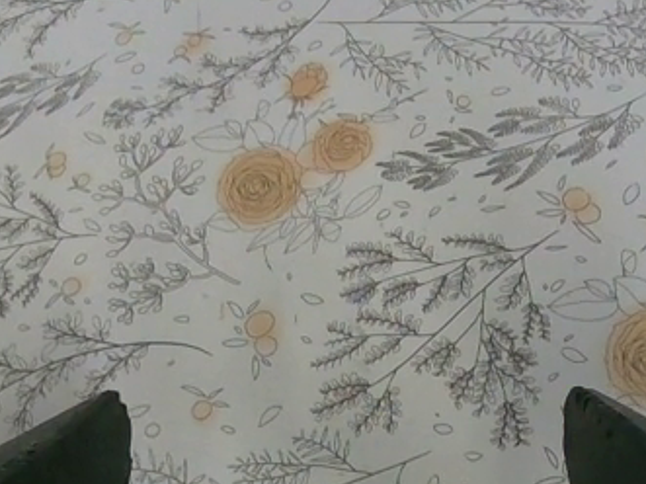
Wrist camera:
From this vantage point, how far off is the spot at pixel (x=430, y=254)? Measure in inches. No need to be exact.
12
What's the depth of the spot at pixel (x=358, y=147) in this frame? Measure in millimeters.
344
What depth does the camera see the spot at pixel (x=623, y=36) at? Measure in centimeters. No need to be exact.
33
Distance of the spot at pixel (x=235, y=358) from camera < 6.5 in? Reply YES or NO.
NO.
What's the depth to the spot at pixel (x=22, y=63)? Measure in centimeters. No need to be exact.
41
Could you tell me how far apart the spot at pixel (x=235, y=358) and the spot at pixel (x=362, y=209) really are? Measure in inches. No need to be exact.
3
